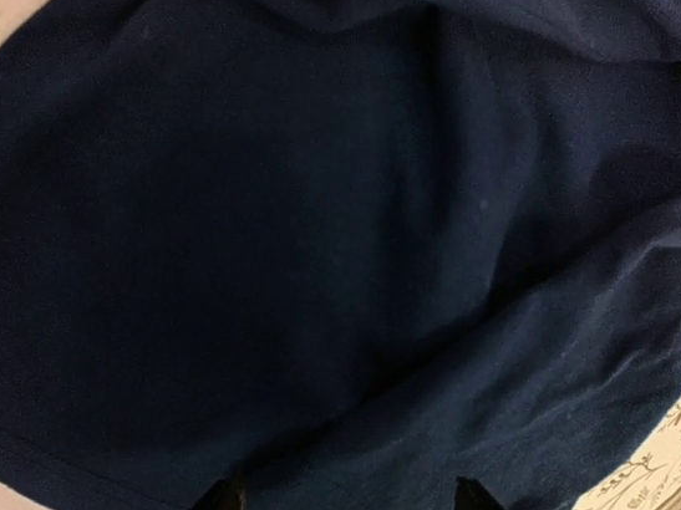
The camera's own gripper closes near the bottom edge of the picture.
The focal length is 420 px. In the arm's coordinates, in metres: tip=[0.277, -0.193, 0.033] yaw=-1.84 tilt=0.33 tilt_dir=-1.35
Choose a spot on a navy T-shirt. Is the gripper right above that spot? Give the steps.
Navy T-shirt: at (351, 251)
Where the gripper would land: (323, 444)
Offset right in the picture: about 0.010 m
Offset up in the picture: about 0.055 m
Picture right, in the arm's axes = (cos(yaw), sin(yaw)) = (cos(-1.84), sin(-1.84)) = (-0.266, -0.964)
Picture up, in the arm's axes = (-sin(yaw), cos(yaw)) = (0.964, -0.266)
Move = offset right * picture right + offset up * picture up = 0.010 * (-0.266, -0.964) + 0.055 * (0.964, -0.266) = (0.050, -0.024) m
Goal = tip + move = (0.277, -0.193) + (0.050, -0.024) = (0.327, -0.217) m
Length of the move = sqrt(0.050^2 + (-0.024)^2) = 0.055 m
Lined up (within 0.02 m)? 0.055 >= 0.02, so no
